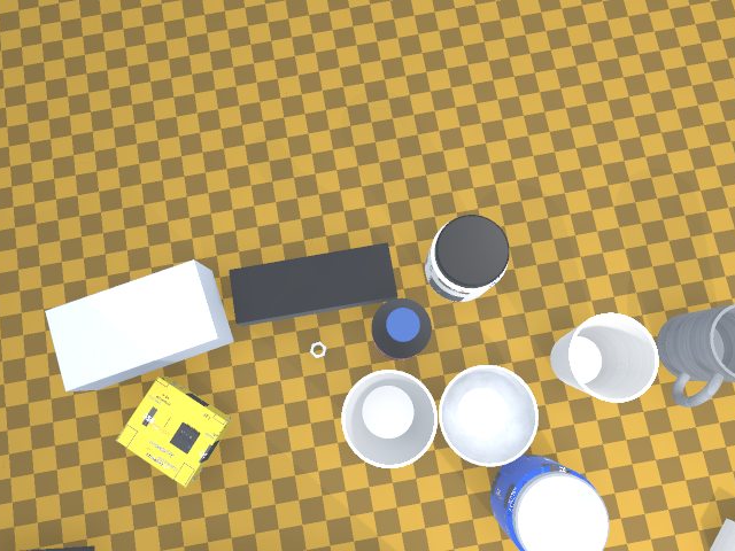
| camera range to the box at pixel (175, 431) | 600 millimetres |
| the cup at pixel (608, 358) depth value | 614 millimetres |
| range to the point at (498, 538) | 603 millimetres |
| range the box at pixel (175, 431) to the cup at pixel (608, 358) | 461 millimetres |
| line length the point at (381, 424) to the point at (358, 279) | 157 millimetres |
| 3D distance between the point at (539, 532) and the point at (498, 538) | 112 millimetres |
